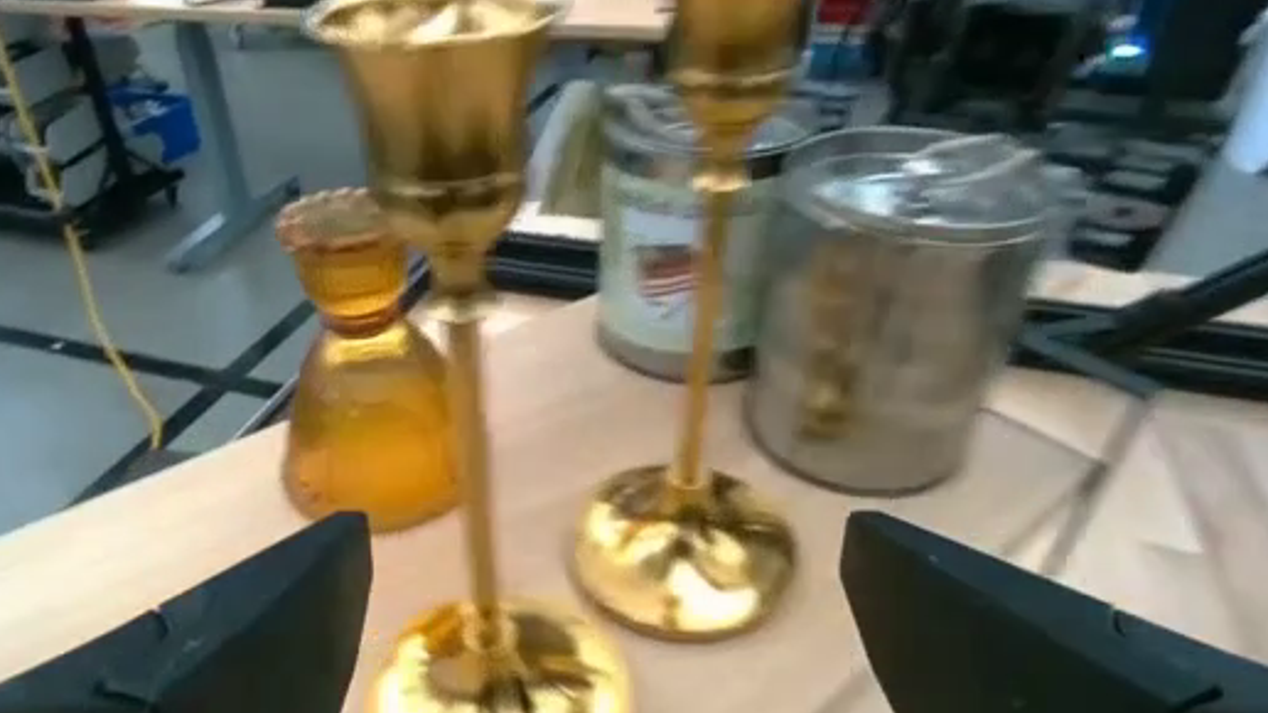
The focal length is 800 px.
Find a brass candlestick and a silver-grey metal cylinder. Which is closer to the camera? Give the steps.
Brass candlestick: at (500, 706), depth ≈ 18.3 cm
Silver-grey metal cylinder: at (915, 224), depth ≈ 20.9 cm
Depths: 18.3 < 20.9
Closer to the camera: brass candlestick
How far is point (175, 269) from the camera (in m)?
2.565
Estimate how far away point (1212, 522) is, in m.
0.442
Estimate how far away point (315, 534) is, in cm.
9.6
